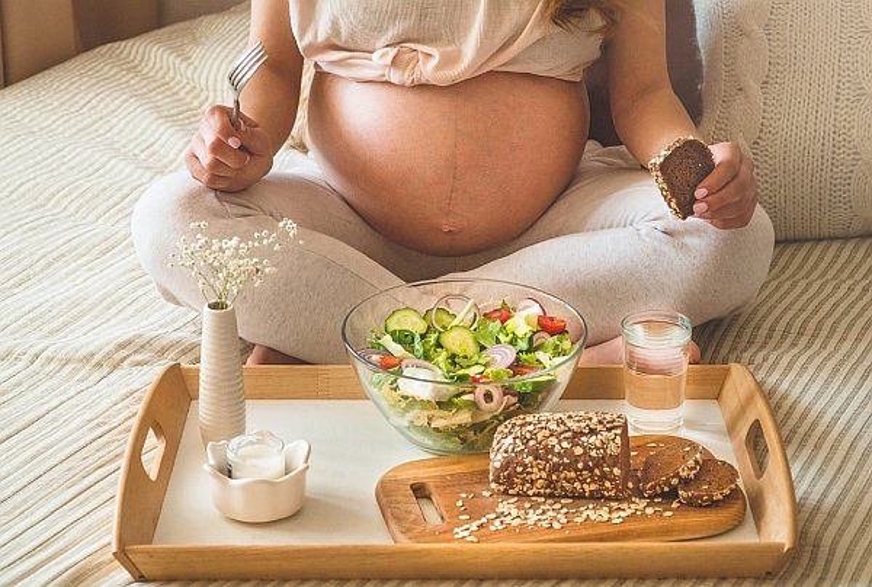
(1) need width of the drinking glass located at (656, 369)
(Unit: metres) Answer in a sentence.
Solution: The physical width of the drinking glass located at (656, 369) comes out to 0.059 metres.
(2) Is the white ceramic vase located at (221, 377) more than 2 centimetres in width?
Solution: yes
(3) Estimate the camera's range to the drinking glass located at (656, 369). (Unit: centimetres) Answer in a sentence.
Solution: In this image, the depth of the drinking glass located at (656, 369) is roughly 194.5 centimetres.
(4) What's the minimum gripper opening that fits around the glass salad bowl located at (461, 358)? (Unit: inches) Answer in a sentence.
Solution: The breadth of the glass salad bowl located at (461, 358) is about 8.4 inches.
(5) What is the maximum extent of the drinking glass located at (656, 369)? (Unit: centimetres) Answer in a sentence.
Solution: Measured along its longest side, the drinking glass located at (656, 369) is about 11.6 centimetres.
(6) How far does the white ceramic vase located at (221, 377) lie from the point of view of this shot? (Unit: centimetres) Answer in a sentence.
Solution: The white ceramic vase located at (221, 377) appears at a camera distance of 189.6 centimetres.
